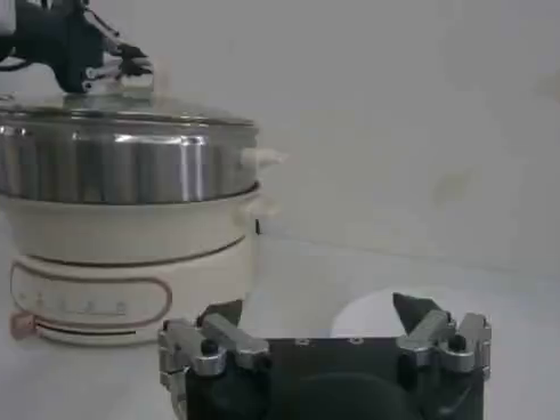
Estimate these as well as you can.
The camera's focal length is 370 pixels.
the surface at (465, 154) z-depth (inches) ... 24.6
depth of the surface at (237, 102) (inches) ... 29.5
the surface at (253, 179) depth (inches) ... 17.7
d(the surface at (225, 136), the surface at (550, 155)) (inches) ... 21.2
